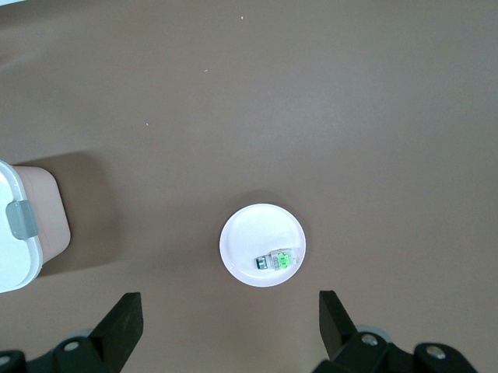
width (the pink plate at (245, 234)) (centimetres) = 19
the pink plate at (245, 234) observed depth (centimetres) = 65
